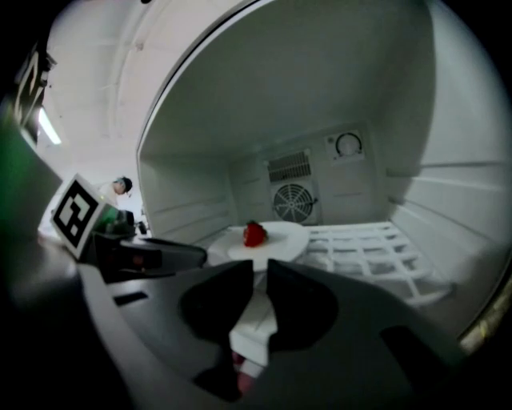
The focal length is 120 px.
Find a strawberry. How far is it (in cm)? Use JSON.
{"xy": [254, 235], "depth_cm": 18.2}
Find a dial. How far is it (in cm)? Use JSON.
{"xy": [349, 146], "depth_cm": 17.6}
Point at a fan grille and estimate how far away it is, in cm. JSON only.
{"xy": [292, 202], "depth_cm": 24.2}
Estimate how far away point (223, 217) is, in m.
0.311
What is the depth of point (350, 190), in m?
0.193
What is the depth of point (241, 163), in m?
0.299
